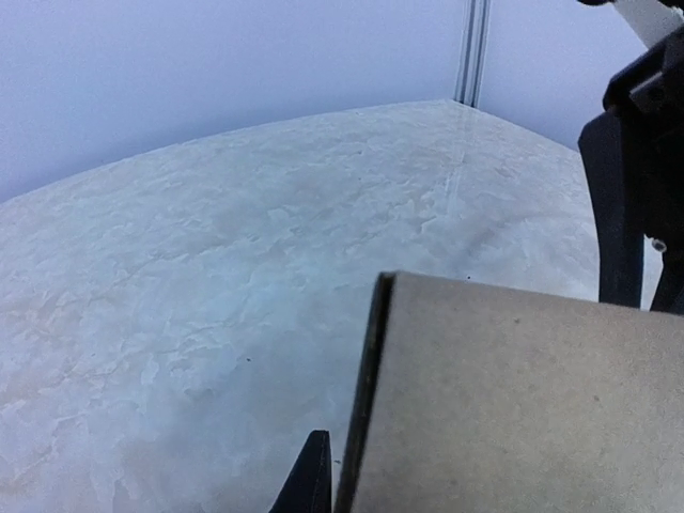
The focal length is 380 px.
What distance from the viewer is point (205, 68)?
0.365 metres

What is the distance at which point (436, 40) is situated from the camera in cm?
51.1

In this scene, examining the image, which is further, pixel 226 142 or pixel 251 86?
pixel 251 86

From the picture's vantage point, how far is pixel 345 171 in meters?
0.321

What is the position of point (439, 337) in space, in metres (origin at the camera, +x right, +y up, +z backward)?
(0.015, -0.012, -0.057)

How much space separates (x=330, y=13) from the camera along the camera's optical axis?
404mm

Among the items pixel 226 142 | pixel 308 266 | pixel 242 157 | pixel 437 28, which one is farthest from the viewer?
pixel 437 28

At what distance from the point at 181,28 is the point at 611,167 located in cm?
40.6

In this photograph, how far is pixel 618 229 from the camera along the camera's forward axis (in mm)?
77

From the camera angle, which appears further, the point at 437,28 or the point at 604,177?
the point at 437,28

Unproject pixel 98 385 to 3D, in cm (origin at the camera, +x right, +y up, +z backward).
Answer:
(-11.3, -5.9, -14.3)

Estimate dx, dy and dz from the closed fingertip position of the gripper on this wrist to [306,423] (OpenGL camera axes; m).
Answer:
(-0.016, -0.015, -0.044)

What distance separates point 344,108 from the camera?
1.632ft

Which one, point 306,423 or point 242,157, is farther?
point 242,157

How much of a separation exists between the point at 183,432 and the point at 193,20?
38.8 cm

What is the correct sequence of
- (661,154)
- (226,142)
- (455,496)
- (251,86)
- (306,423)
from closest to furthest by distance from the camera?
(455,496), (661,154), (306,423), (226,142), (251,86)

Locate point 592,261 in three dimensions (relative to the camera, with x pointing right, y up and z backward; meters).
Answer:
(0.176, -0.003, -0.227)

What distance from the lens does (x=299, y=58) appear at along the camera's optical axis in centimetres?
41.9

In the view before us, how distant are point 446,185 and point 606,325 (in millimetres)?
266

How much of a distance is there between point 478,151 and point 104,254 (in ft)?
1.186

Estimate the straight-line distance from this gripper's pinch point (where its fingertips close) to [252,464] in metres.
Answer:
0.052

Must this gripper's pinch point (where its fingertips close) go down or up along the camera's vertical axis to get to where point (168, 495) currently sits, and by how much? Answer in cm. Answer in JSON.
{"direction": "down", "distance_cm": 3.6}

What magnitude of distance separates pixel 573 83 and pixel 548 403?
1.865 feet

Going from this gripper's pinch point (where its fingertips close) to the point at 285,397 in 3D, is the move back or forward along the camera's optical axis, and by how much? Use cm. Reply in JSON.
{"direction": "forward", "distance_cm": 5.4}

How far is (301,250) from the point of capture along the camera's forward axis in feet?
0.751

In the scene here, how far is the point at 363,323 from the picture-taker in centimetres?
18.3

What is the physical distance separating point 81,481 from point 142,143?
36.3cm
